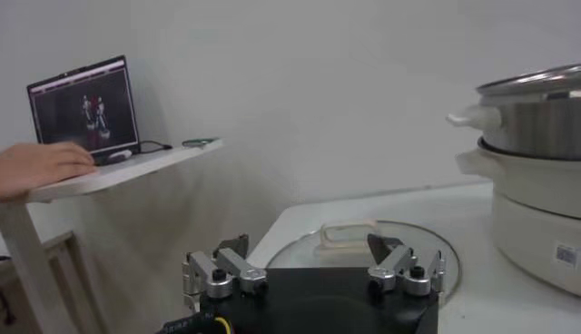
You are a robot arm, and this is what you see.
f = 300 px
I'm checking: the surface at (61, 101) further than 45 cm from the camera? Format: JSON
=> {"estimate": true}
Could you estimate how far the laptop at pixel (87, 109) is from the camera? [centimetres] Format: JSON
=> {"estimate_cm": 80.1}
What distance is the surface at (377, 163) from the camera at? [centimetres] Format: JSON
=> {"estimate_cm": 70.6}
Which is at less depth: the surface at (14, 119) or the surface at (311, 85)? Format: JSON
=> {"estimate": "surface at (311, 85)"}
